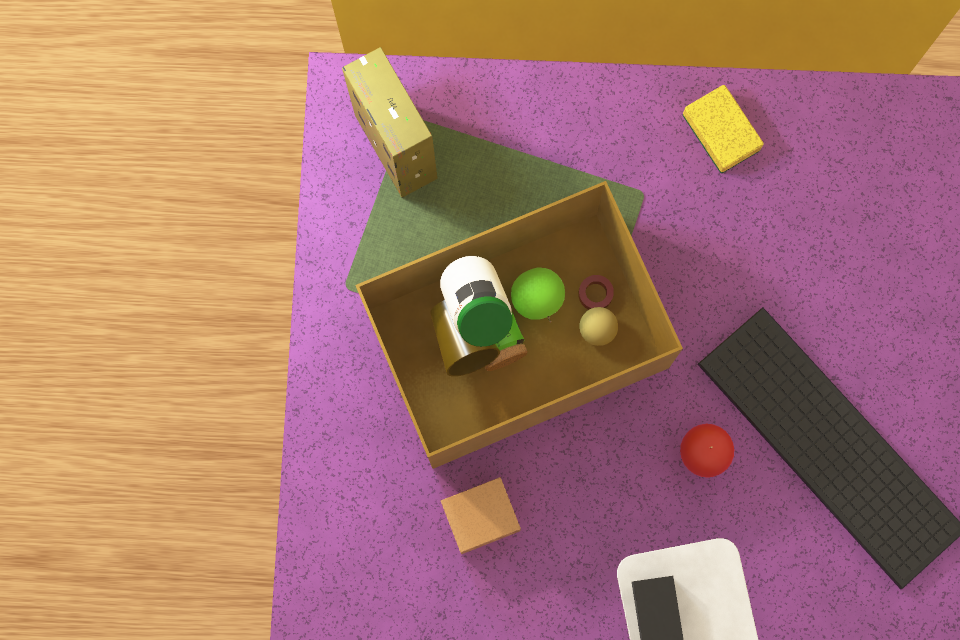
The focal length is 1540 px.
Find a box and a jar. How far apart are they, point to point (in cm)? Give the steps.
Box: pixel (480, 515), depth ≈ 219.0 cm
Jar: pixel (476, 301), depth ≈ 206.6 cm
Offset in the image plane ≈ 30.2 cm
Depth offset = 219.0 - 206.6 = 12.4 cm
Straight-line distance = √(offset in the image plane² + depth offset²) = √(30.2² + 12.4²) = 32.6 cm
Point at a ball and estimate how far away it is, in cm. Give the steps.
Location: (598, 326)
Edge pixels: (585, 313), (612, 339)
Size in pixels = √((612 - 585)² + (339 - 313)²) = 37 px
Real size ≈ 5.4 cm
Depth = focal length · real size / size in pixels = 1540 · 5.4 / 37 = 224.8 cm
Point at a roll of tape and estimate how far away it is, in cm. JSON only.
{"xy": [601, 282], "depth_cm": 229.0}
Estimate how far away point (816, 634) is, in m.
2.215
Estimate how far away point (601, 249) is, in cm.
231.9
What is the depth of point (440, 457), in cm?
216.0
